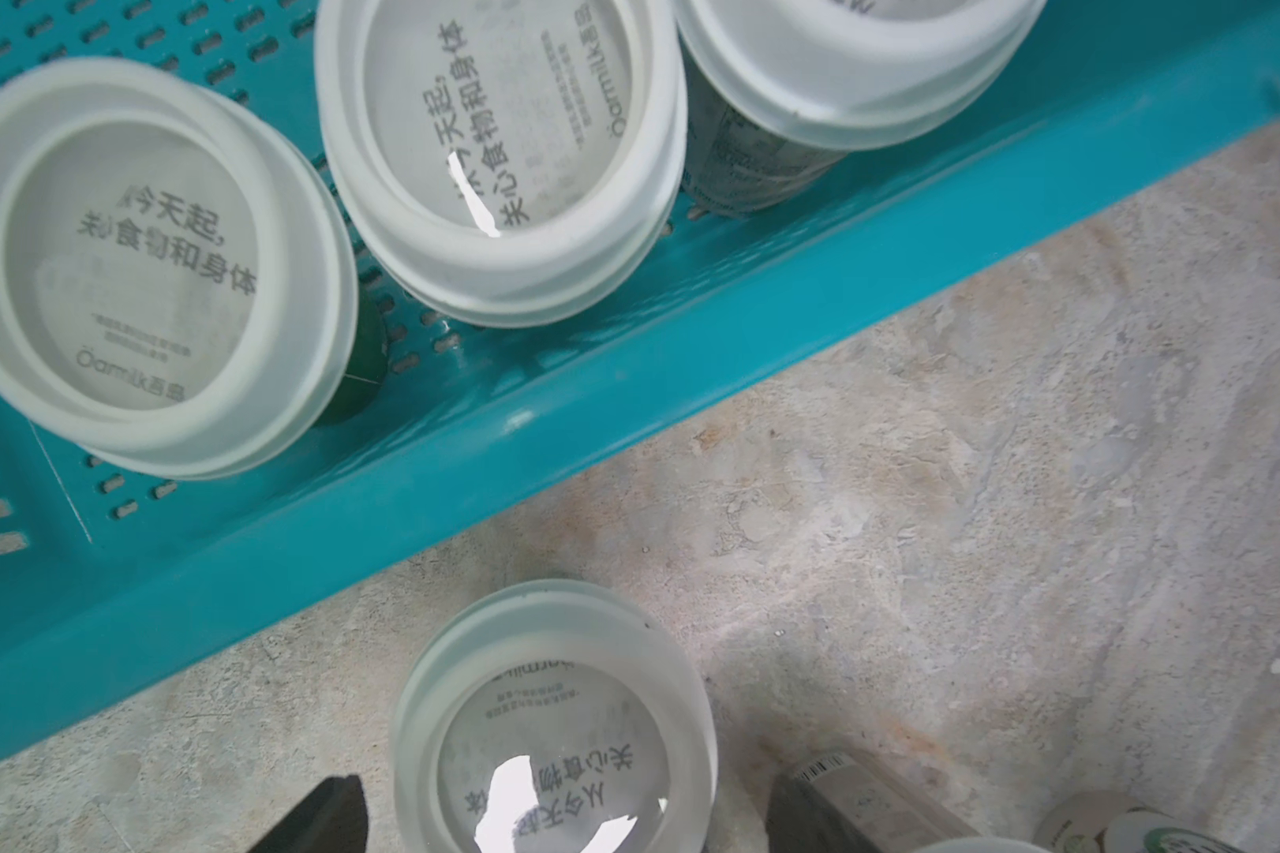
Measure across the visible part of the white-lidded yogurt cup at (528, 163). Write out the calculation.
True span ~ 6.4 cm
Edge pixels: (329, 163), (682, 163)
Apparent span = 682 - 329 = 353 px
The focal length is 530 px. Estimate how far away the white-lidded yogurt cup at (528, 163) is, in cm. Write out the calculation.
Depth = focal length * true span / apparent span = 530 * 6.4 / 353 = 9.6 cm
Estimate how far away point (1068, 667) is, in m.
0.179
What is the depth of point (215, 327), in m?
0.104
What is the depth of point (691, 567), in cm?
17.5
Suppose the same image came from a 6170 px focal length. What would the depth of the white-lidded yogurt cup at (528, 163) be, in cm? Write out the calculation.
Depth = focal length * true span / apparent span = 6170 * 6.4 / 353 = 111.9 cm
